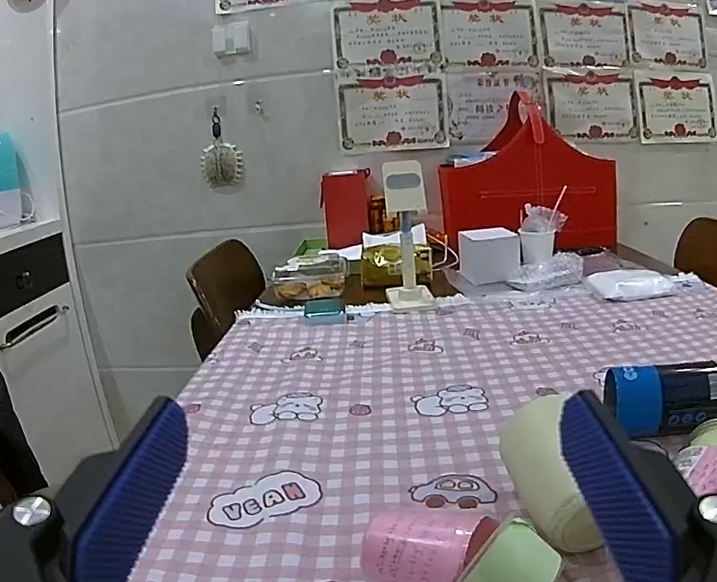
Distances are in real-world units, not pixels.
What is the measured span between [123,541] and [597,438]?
0.306 feet

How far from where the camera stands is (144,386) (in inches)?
61.17

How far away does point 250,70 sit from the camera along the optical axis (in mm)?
1289

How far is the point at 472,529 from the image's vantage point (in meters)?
0.284

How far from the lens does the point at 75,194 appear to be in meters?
1.396

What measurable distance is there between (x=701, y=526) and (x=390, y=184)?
32.05 inches

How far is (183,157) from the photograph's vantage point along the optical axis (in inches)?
53.47

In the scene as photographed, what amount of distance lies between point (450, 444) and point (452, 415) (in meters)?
0.053

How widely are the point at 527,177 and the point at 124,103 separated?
109.3 centimetres

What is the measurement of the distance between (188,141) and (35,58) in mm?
588

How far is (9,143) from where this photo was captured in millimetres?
1275

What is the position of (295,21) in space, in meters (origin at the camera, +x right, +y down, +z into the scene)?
(-0.169, -0.700, 1.249)

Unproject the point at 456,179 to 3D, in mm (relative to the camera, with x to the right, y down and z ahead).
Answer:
(220, -251, 1163)

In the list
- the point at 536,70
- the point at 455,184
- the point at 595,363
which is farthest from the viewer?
the point at 536,70

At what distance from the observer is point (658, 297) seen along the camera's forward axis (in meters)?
0.785

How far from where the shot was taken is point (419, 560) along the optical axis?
28.2 centimetres

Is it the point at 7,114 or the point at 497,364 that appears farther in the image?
the point at 7,114

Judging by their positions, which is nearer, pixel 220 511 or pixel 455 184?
pixel 220 511

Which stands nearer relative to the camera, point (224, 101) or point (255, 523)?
point (255, 523)

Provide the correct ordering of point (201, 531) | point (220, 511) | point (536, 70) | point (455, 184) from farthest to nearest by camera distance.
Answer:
point (536, 70) > point (455, 184) > point (220, 511) > point (201, 531)

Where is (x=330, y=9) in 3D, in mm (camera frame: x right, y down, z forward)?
(-76, -729, 1237)

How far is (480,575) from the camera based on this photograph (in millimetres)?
257

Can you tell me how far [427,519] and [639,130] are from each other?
135.8cm
